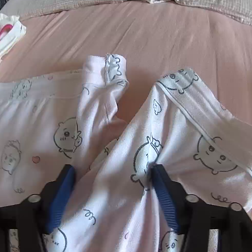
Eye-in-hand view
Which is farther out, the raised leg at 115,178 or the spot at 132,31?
Ranking the raised leg at 115,178 and the spot at 132,31 by depth, the farther comes out as the spot at 132,31.
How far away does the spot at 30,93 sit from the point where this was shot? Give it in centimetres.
In this image, the depth of the spot at 30,93 is roughly 17.6cm.
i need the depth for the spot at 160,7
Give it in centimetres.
The depth at the spot at 160,7 is 21.5cm.
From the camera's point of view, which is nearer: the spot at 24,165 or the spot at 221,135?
Looking at the spot at 24,165 and the spot at 221,135, what sits nearer the lens is the spot at 221,135.
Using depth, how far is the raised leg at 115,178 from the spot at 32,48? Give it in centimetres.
The straight-line distance between the raised leg at 115,178 and the spot at 32,48 is 28.1cm.
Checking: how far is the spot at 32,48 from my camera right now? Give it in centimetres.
The z-distance from the camera to the spot at 32,48 is 23.6cm.
